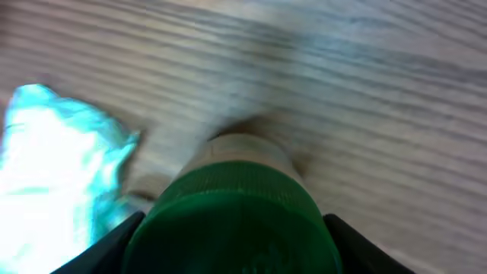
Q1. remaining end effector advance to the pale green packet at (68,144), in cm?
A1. 5.6 cm

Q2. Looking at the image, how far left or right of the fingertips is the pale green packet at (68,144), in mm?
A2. Left by 102 mm

